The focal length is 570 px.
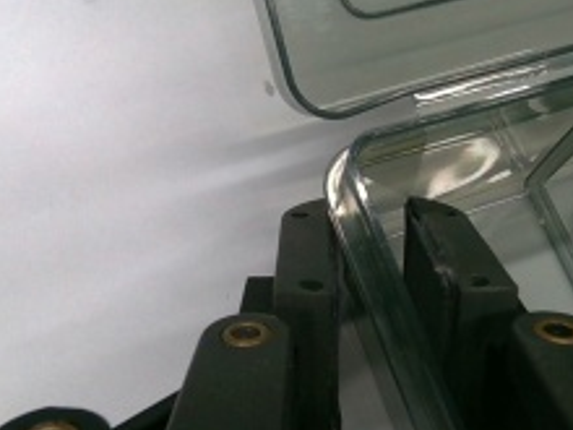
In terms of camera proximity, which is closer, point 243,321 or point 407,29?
point 243,321

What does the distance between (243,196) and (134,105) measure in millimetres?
32

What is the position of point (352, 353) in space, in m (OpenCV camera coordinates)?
(0.013, 0.027, 0.107)

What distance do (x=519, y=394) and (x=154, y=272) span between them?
7.3 centimetres

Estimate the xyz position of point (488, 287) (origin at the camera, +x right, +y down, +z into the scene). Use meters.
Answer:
(0.027, 0.010, 0.072)

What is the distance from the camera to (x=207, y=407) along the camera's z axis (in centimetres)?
5.8

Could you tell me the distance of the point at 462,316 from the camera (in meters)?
0.072

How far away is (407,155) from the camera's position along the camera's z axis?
0.090m

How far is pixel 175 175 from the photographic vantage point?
0.120 metres

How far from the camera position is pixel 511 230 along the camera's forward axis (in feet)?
0.382

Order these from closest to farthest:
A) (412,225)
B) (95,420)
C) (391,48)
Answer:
(95,420), (412,225), (391,48)

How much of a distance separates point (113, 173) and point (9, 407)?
1.90 inches

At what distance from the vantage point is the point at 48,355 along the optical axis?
0.106 m

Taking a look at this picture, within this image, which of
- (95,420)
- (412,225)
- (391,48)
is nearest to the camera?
(95,420)

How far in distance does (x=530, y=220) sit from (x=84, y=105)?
3.87 inches

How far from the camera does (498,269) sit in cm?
7.6

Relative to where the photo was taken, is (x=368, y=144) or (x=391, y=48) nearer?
(x=368, y=144)

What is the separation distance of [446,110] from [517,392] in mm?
40

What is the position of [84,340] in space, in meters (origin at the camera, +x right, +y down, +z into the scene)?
(-0.037, 0.023, 0.107)

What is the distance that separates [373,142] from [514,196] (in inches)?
2.38

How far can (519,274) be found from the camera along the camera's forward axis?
113 mm

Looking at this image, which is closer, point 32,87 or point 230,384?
point 230,384

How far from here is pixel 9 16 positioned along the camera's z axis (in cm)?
13.4
